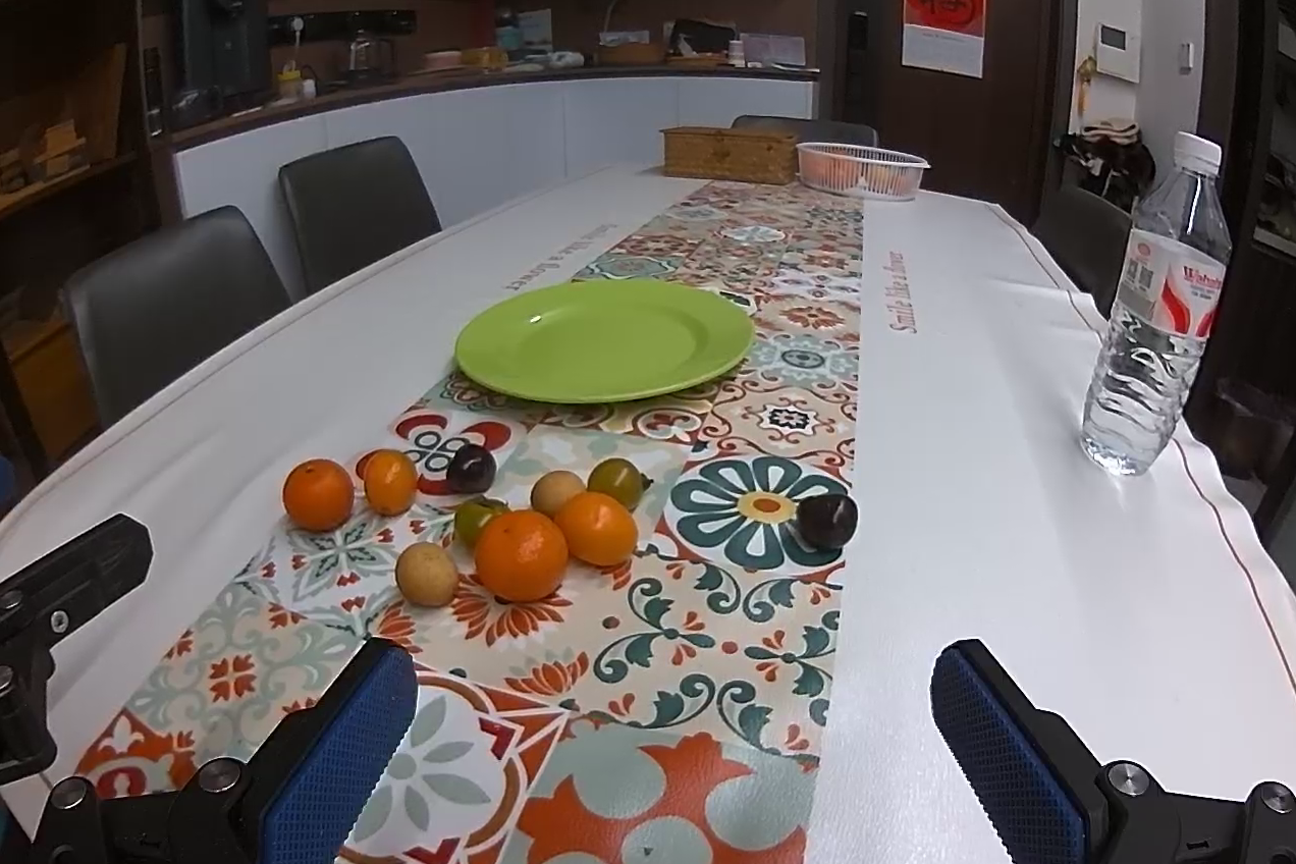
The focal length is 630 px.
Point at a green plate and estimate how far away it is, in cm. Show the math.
Pixel: (611, 339)
Edge pixels: (456, 341), (751, 341)
Size in pixels = 751 − 456 = 295 px
Physical size ≈ 21.7 cm
Depth = focal length × physical size ÷ size in pixels = 630 × 21.7 ÷ 295 = 46.3 cm
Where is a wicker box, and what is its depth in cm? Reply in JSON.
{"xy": [696, 151], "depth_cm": 113.1}
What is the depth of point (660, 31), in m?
2.010
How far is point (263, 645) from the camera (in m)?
0.231
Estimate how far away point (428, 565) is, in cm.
24.9
